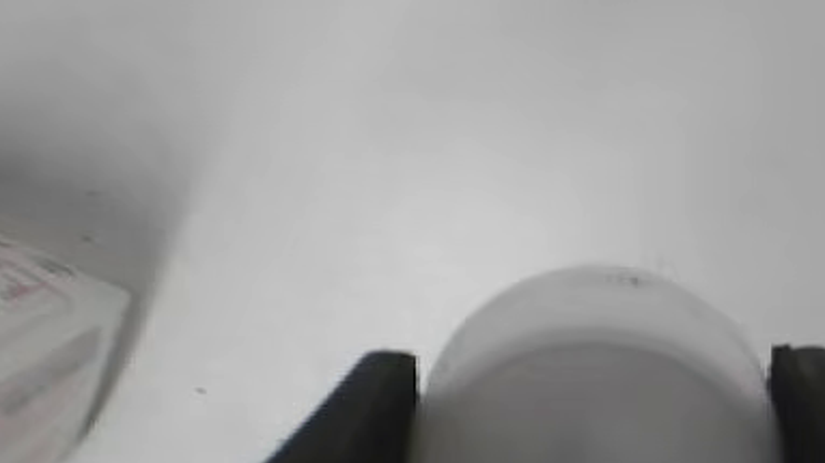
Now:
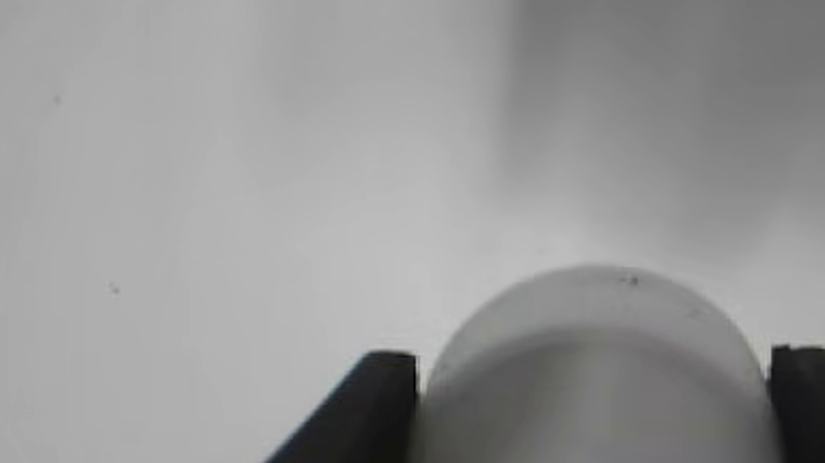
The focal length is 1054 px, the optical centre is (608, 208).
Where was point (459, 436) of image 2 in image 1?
moved
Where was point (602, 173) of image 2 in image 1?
out of view
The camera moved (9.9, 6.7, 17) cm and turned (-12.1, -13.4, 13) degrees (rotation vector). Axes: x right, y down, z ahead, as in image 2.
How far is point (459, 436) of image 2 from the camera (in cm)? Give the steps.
Match in image 1: it moved, so can't triangulate
Depth by eye ≈ 10.1 cm
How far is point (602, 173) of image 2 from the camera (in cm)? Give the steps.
Match in image 1: out of view, so can't triangulate
Depth by eye ≈ 14.9 cm
